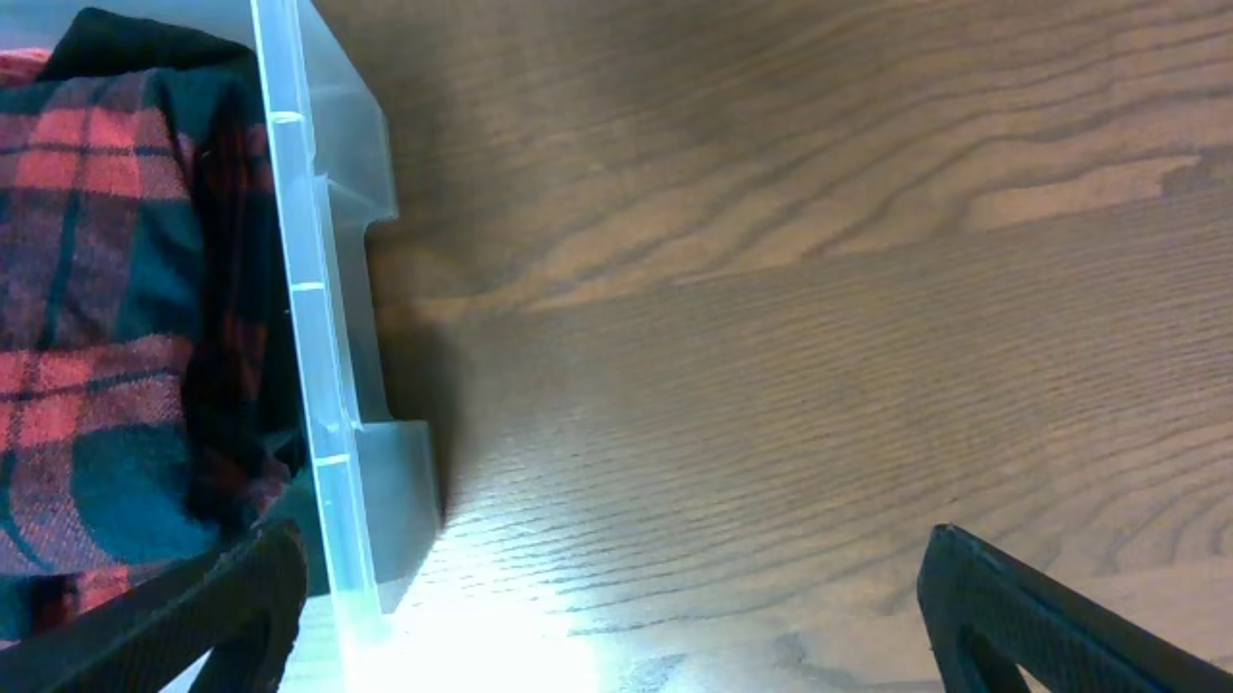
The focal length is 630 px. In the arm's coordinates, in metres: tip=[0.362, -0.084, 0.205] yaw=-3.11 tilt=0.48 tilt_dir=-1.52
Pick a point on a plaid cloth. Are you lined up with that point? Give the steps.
Plaid cloth: at (164, 270)
Where the gripper would land: (616, 438)
Offset right in the image: about -0.165 m
Offset up in the image: about 0.068 m
Image right, in the arm's axes = (cos(yaw), sin(yaw)) = (cos(-3.11), sin(-3.11)) = (-1.000, -0.032)
Image up, in the arm's axes = (-sin(yaw), cos(yaw)) = (0.032, -1.000)
Move = offset right * image right + offset up * image up = -0.165 * (-1.000, -0.032) + 0.068 * (0.032, -1.000) = (0.167, -0.063) m
New position = tip + move = (0.362, -0.084) + (0.167, -0.063) = (0.529, -0.147) m
Length of the move = sqrt(0.167^2 + (-0.063)^2) = 0.178 m
Lined up (within 0.02 m)? 0.178 >= 0.02, so no
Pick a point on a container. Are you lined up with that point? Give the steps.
Container: at (378, 513)
Where the gripper would land: (616, 438)
Offset right in the image: about -0.075 m
Offset up in the image: about -0.014 m
Image right, in the arm's axes = (cos(yaw), sin(yaw)) = (cos(-3.11), sin(-3.11)) = (-1.000, -0.032)
Image up, in the arm's axes = (-sin(yaw), cos(yaw)) = (0.032, -1.000)
Move = offset right * image right + offset up * image up = -0.075 * (-1.000, -0.032) + (-0.014) * (0.032, -1.000) = (0.075, 0.016) m
New position = tip + move = (0.362, -0.084) + (0.075, 0.016) = (0.437, -0.068) m
Length of the move = sqrt(0.075^2 + 0.016^2) = 0.077 m
Lined up (within 0.02 m)? 0.077 >= 0.02, so no
